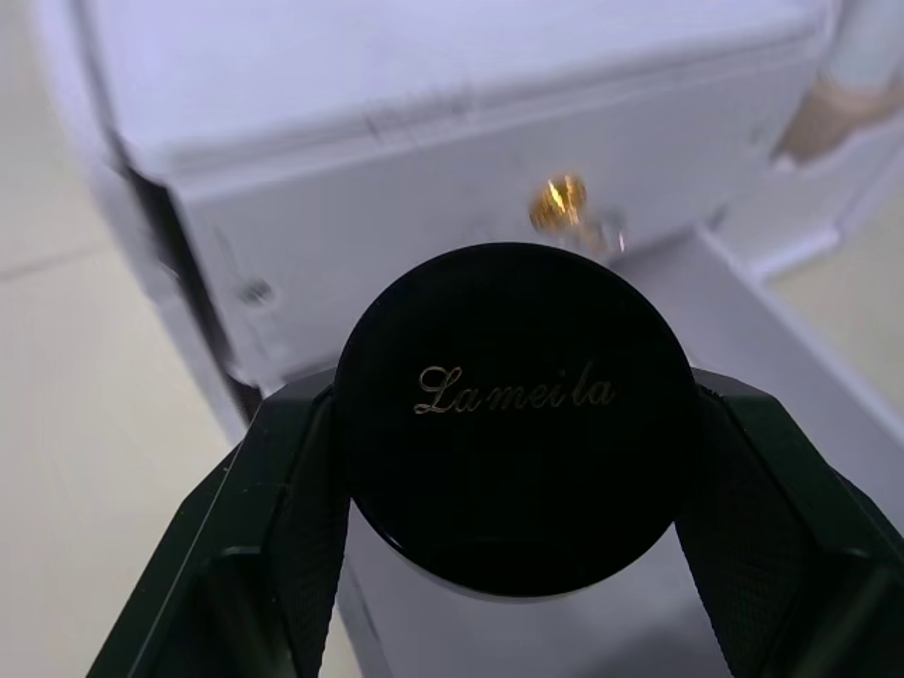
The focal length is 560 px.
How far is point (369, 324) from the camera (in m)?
0.077
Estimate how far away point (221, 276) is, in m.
0.104
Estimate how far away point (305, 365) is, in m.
0.135
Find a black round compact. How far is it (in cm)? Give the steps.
Position in the image: (519, 420)
Endpoints: (339, 438), (697, 402)
Apparent span = √((697 − 339)² + (438 − 402)²) = 360 px
Physical span ≈ 5.0 cm
Distance from the camera = focal length × physical span ÷ apparent span = 560 × 5.0 ÷ 360 = 7.8 cm
